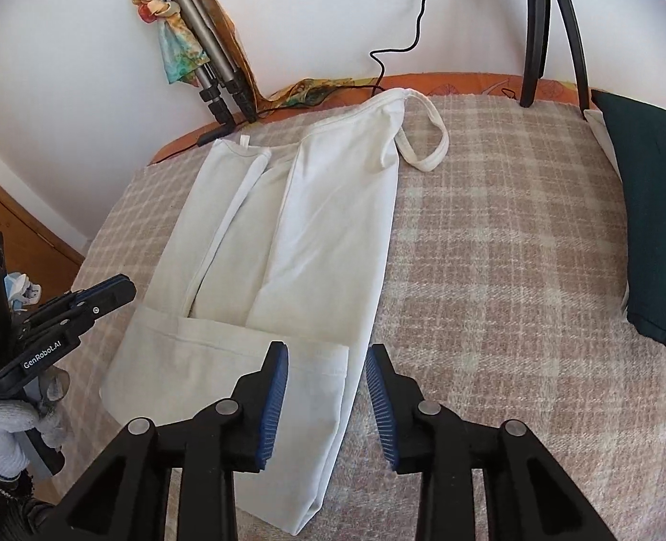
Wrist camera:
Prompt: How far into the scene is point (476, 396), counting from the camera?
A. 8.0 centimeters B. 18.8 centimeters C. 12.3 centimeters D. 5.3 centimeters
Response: C.

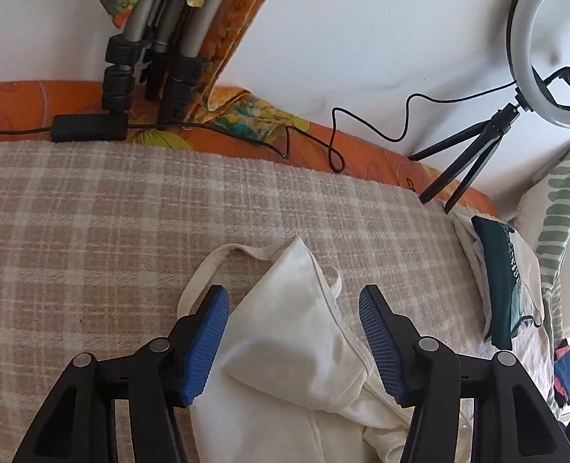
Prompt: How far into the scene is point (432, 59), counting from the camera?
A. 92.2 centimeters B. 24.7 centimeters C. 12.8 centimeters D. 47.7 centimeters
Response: B.

